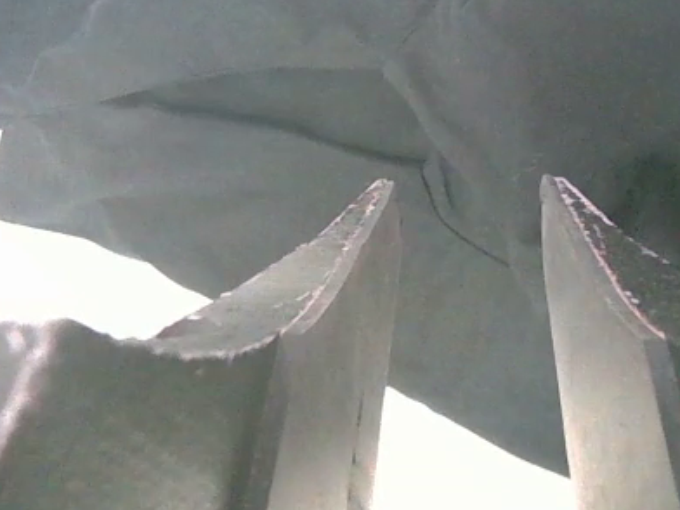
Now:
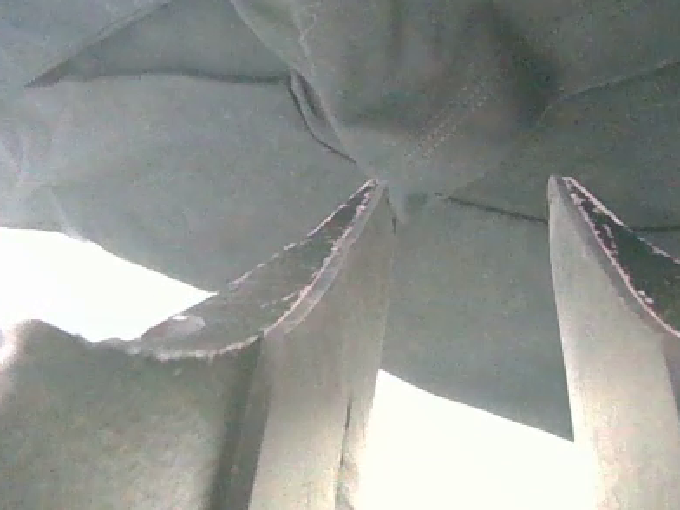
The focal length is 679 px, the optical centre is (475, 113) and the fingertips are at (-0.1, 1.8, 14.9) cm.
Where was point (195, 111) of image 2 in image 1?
[301, 168]
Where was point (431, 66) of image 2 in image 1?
[608, 202]
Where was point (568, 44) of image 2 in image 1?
out of view
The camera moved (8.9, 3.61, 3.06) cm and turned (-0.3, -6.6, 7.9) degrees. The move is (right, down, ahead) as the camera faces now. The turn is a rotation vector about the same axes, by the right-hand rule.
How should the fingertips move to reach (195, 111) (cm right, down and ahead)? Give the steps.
In image 1: (301, 168)
Lens distortion: small
Corrected for the turn = (301, 168) rotated by (0.3, 6.6, -7.9) degrees = (391, 181)
Shift in x = 391 - 195 = 196 px
Pixels from centre = 391 - 475 = -84 px
Depth = (focal length * move right - pixels from centre * move ahead) / shift = (679 * 8.9 - (-84) * 3.06) / 196 = (6043.1 - (-257.04)) / 196 = 6300.14 / 196 = 32.1 cm
Right of the camera ≈ -13.4 cm
Down from the camera ≈ -0.1 cm
Offset = (right, down, depth) - fingertips = (-13.4, -0.1, 32.1) - (-0.1, 1.8, 14.9) = (-13.3, -1.9, 17.2) cm
If I closed now, would that point be between the fingertips? no
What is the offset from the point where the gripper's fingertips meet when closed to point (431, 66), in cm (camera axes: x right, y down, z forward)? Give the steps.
In image 1: (608, 202)
Lens distortion: small
Corrected for the turn = (608, 202) rotated by (0.3, 6.6, -7.9) degrees = (702, 176)
Shift in x = 702 - 431 = 271 px
Pixels from centre = 702 - 475 = 227 px
Depth = (focal length * move right - pixels from centre * move ahead) / shift = (679 * 8.9 - 227 * 3.06) / 271 = (6043.1 - 694.62) / 271 = 5348.48 / 271 = 19.7 cm
Right of the camera = (x - centre x) * depth / focal length = (431 - 475) * 19.7 / 679 = -1.3 cm
Down from the camera = (y - centre y) * depth / focal length = (66 - 113) * 19.7 / 679 = -1.4 cm
Offset = (right, down, depth) - fingertips = (-1.3, -1.4, 19.7) - (-0.1, 1.8, 14.9) = (-1.2, -3.2, 4.8) cm
If I closed now, would that point be between the fingertips? no
